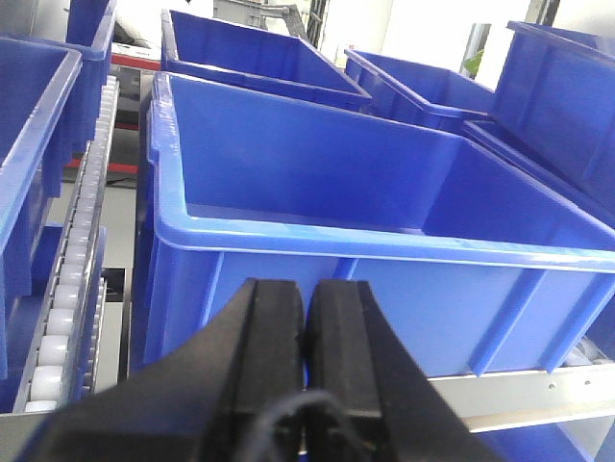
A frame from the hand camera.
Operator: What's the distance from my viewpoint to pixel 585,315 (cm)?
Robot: ~48.3 cm
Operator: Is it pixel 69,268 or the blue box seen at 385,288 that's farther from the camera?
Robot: pixel 69,268
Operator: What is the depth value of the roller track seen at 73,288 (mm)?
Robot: ~481 mm
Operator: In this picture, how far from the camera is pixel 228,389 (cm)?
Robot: ~7.2 cm
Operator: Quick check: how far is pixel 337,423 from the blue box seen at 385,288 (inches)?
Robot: ~12.5 in
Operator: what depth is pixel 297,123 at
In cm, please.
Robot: ~64.7 cm
